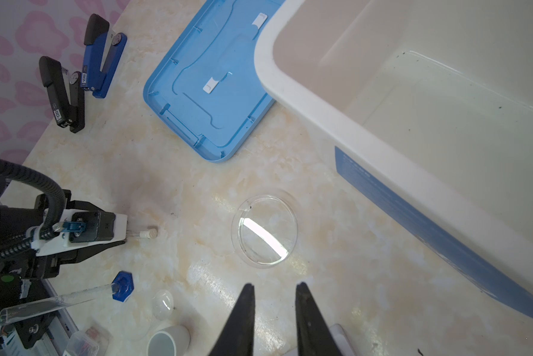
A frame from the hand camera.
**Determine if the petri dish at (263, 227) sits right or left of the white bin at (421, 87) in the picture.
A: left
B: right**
A: left

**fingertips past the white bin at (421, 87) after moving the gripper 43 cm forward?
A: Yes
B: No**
A: Yes

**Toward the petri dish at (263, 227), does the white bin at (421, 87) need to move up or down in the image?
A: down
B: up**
A: down

